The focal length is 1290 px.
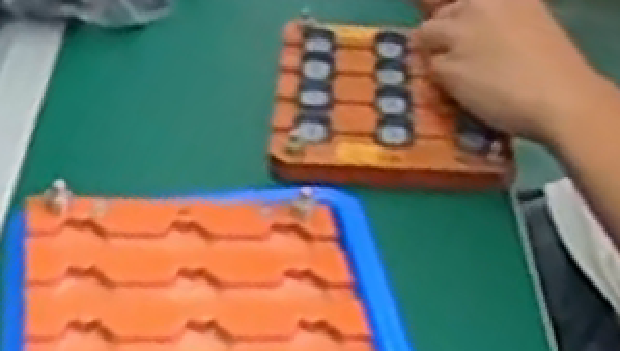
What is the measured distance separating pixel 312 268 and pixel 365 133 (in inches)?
7.95

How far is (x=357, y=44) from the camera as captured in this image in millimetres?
913

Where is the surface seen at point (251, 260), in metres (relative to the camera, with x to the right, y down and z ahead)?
(-0.028, 0.041, 0.621)

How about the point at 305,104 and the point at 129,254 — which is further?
the point at 305,104

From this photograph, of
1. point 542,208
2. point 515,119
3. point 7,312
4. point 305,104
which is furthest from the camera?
point 542,208

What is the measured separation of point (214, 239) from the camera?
2.074 ft

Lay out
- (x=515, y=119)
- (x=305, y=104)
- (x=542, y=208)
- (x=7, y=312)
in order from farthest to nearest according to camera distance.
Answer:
1. (x=542, y=208)
2. (x=305, y=104)
3. (x=515, y=119)
4. (x=7, y=312)

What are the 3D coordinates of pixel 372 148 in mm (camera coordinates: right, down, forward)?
(38, -16, 785)

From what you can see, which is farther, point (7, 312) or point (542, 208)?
point (542, 208)

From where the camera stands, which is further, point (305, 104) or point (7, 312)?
point (305, 104)

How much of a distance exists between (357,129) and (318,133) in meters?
0.03

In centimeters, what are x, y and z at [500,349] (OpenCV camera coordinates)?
(11.7, 10.7, 78.1)

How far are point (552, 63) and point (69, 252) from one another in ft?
0.96

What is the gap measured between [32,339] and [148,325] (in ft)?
0.17

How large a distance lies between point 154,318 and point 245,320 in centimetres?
4.0

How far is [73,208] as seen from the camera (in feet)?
2.07

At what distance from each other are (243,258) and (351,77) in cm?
27.9

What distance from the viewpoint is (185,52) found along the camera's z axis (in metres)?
1.03

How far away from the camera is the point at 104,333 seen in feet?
1.84

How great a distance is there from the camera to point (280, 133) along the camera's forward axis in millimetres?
807

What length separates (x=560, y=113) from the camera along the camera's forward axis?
27.86 inches

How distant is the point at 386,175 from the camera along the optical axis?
2.526 feet

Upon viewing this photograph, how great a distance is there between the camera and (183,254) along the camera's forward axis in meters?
0.62
